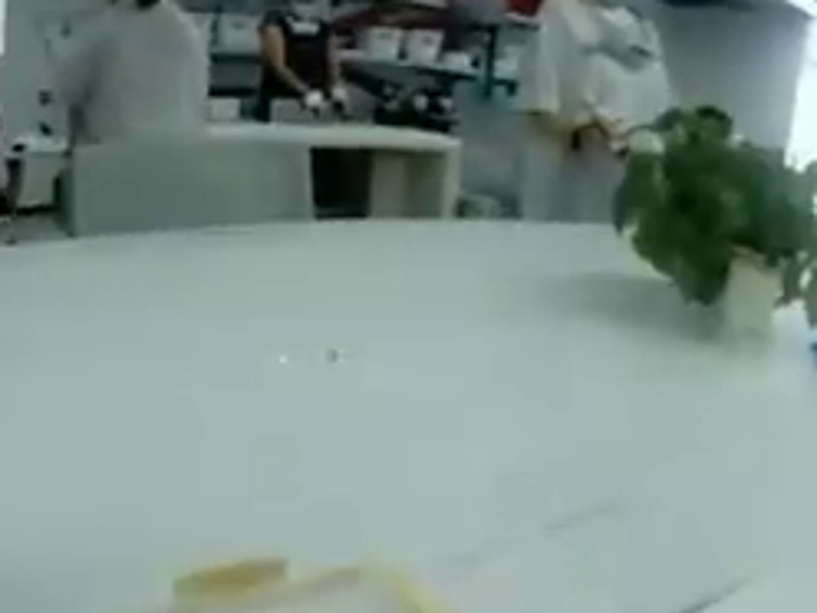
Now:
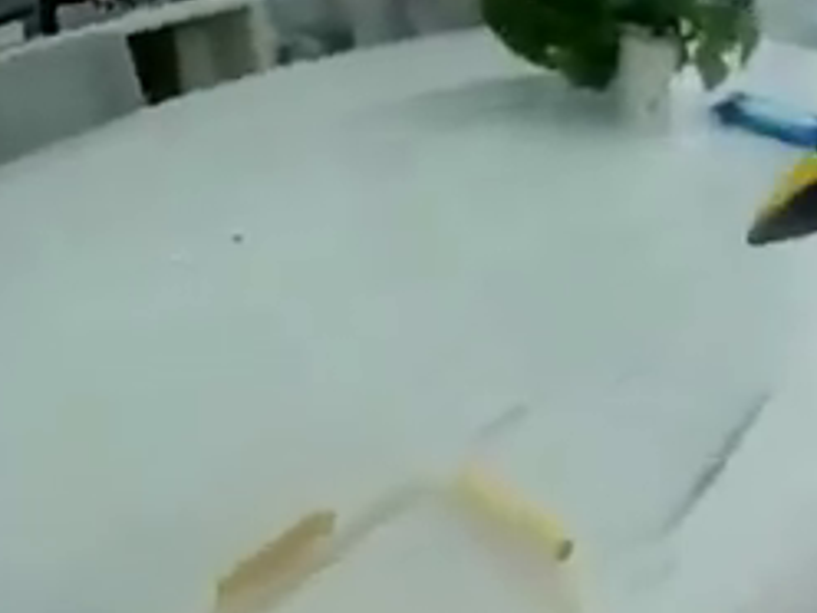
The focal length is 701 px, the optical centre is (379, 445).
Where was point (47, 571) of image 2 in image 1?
[69, 536]
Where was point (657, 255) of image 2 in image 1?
[685, 458]
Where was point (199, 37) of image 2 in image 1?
[395, 168]
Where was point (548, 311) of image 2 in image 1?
[559, 478]
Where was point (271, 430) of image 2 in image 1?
[284, 499]
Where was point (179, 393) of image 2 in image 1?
[228, 450]
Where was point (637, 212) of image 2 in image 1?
[688, 419]
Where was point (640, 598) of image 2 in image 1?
out of view
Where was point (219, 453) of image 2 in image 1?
[236, 501]
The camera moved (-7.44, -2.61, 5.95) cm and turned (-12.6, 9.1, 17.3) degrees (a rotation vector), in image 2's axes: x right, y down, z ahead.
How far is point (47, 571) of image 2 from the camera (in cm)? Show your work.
In image 1: (69, 536)
Lens distortion: too large to triangulate
Depth by eye ≈ 31.2 cm
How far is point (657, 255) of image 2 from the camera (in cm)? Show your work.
In image 1: (685, 458)
Lens distortion: too large to triangulate
Depth by eye ≈ 50.5 cm
